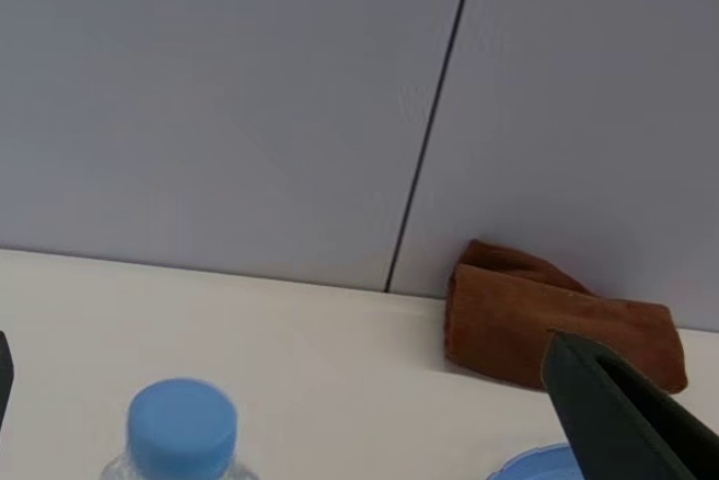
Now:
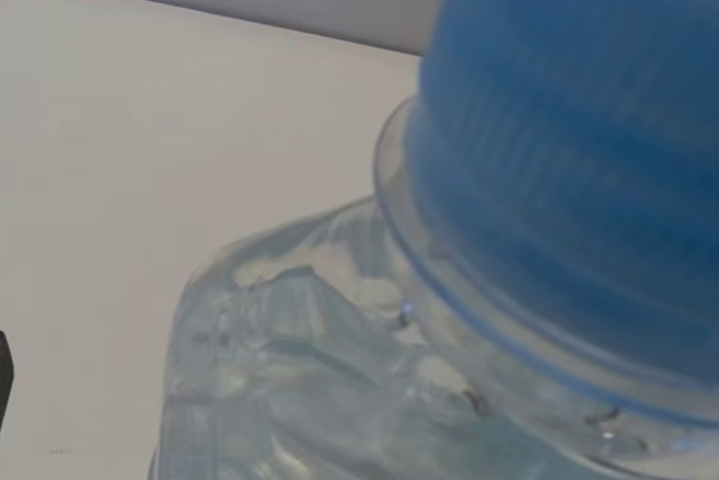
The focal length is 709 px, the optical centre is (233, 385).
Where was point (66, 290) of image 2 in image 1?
[67, 453]
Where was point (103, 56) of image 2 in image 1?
[86, 302]
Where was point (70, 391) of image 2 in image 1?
out of view
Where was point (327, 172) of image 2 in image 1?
[227, 364]
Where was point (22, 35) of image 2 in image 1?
[35, 293]
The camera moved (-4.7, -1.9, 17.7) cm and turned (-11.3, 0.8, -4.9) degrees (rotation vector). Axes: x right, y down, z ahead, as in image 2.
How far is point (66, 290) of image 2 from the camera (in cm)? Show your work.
Match in image 1: (67, 453)
Lens distortion: small
Without the rotation = (67, 453) rotated by (11.3, -0.8, 4.9) degrees = (57, 298)
Parallax in x = 57 - 66 = -9 px, too small to triangulate
Estimated depth: about 24.5 cm
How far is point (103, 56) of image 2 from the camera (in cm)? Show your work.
Match in image 1: (86, 302)
Lens distortion: small
Without the rotation = (86, 302) rotated by (11.3, -0.8, 4.9) degrees = (83, 141)
Parallax in y = 141 - 56 = 85 px
Pixels from centre = 141 - 385 = -244 px
Depth = (focal length * move down - pixels from centre * move ahead) / parallax = (709 * (-1.9) - (-244) * 17.7) / 85 = (-1347.1 - (-4318.8)) / 85 = 2971.7 / 85 = 35.0 cm
